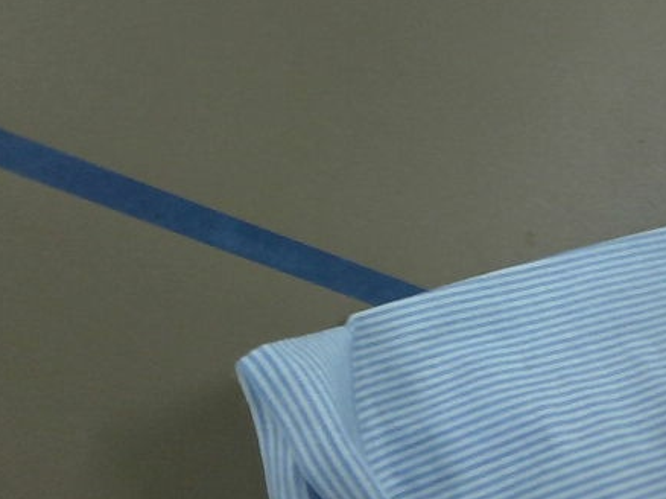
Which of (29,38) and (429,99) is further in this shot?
(429,99)

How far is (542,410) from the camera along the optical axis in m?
0.186

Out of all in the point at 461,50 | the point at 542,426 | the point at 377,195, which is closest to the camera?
the point at 542,426

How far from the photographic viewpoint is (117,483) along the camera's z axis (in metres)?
0.168

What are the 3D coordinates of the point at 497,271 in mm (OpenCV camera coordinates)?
(48, 6, 205)

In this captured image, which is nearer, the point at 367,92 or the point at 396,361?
the point at 396,361

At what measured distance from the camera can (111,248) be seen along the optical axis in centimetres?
18.3

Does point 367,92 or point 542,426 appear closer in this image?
point 542,426

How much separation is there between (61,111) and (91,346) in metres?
0.064

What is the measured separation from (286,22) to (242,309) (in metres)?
0.090

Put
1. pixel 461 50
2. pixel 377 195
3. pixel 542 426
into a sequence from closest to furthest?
pixel 542 426 < pixel 377 195 < pixel 461 50

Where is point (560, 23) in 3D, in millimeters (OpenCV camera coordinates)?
(79, -78, 239)

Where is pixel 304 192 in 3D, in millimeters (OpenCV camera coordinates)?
(-8, -16, 199)

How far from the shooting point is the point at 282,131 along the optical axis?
0.203m

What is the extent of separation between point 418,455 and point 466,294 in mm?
47

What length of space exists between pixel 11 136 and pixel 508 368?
5.71 inches

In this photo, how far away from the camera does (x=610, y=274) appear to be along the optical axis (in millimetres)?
212

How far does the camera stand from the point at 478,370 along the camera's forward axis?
0.189m

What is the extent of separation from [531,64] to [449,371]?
109 millimetres

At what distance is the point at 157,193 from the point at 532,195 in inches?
4.41

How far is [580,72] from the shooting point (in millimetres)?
235

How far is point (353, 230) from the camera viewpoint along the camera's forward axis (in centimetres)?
20.0

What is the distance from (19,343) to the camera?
0.172 m
